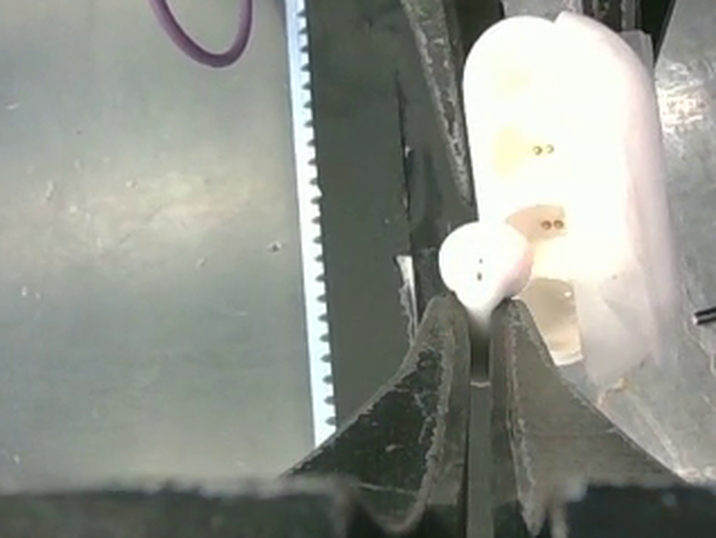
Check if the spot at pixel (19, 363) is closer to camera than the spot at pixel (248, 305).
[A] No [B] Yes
[A] No
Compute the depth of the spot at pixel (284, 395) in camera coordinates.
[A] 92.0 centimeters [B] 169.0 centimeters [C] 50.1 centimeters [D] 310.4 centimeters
[C] 50.1 centimeters
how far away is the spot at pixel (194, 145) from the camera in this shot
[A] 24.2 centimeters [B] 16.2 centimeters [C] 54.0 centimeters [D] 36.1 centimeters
[C] 54.0 centimeters
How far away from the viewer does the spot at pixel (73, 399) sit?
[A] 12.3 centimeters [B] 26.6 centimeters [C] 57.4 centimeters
[C] 57.4 centimeters
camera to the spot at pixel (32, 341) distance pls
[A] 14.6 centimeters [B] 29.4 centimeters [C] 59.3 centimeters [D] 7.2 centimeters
[C] 59.3 centimeters
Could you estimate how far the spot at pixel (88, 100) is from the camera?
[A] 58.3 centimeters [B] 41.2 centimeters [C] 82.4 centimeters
[A] 58.3 centimeters
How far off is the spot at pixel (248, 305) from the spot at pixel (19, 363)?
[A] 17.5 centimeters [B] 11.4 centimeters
[A] 17.5 centimeters
